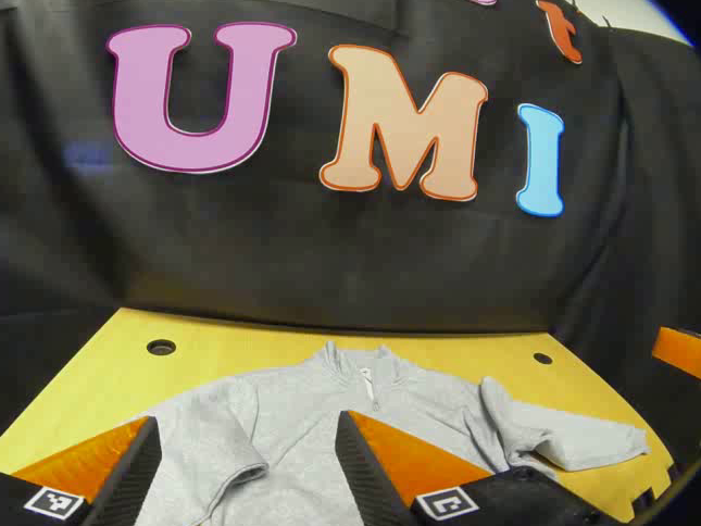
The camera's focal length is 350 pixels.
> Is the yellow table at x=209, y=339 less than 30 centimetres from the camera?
No
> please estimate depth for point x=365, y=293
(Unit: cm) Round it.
66 centimetres
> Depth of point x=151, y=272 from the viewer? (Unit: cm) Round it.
56 centimetres
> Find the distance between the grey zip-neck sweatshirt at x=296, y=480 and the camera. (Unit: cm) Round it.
31 centimetres
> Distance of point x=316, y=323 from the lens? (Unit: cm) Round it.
67 centimetres
